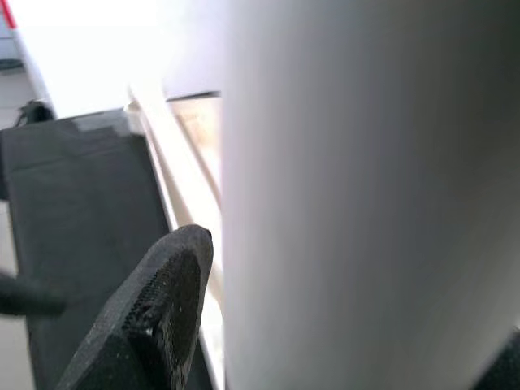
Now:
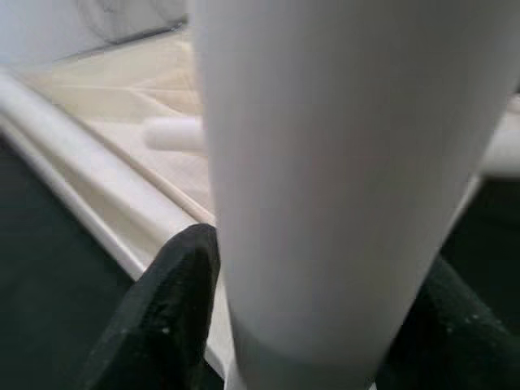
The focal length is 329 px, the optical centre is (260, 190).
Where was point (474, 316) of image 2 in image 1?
out of view
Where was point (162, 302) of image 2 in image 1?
on the gripper
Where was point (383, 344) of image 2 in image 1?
out of view
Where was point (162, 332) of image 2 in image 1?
on the gripper
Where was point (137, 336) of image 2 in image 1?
on the gripper
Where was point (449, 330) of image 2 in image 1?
out of view
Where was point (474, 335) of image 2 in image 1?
out of view
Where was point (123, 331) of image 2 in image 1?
on the gripper
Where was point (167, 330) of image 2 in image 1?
on the gripper
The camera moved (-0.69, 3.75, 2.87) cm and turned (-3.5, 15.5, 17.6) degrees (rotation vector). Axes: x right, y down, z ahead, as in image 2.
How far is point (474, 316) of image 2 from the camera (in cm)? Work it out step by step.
Same point in image 1: out of view, so can't triangulate
Estimated depth ≈ 5.8 cm
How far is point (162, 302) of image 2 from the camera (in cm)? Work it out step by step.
Same point in image 1: it moves with the camera, so can't triangulate
Estimated depth ≈ 6.2 cm
